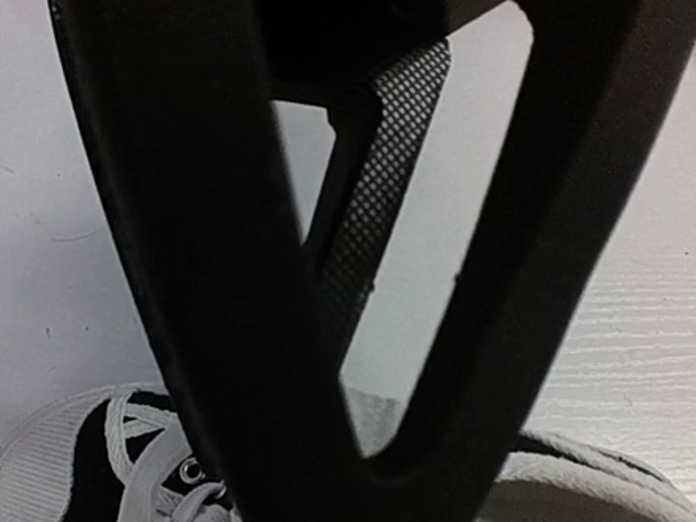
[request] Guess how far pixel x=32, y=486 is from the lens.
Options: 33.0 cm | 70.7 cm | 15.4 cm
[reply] 15.4 cm
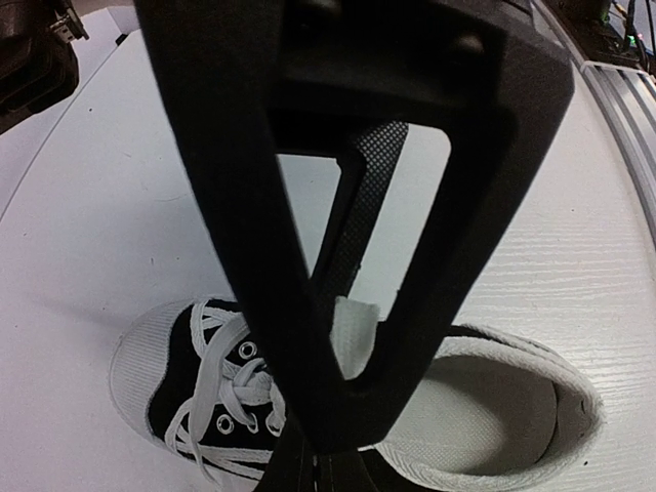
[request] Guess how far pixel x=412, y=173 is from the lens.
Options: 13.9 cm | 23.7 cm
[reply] 23.7 cm
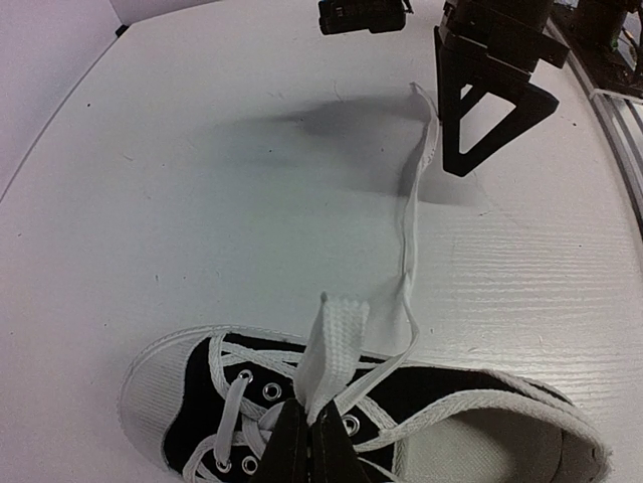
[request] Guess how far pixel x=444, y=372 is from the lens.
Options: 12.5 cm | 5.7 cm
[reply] 12.5 cm
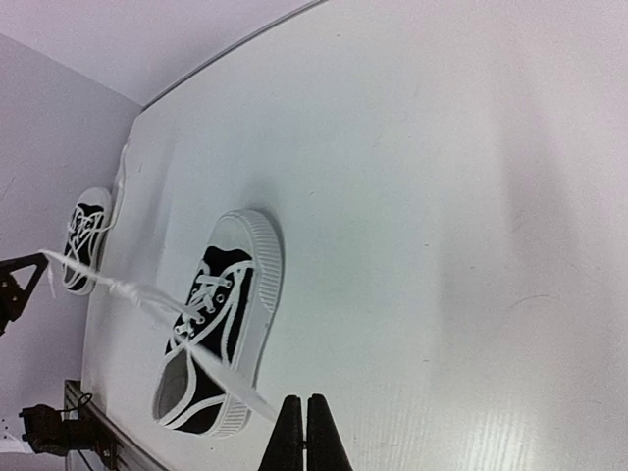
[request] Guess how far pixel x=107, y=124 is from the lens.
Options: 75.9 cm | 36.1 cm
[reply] 75.9 cm
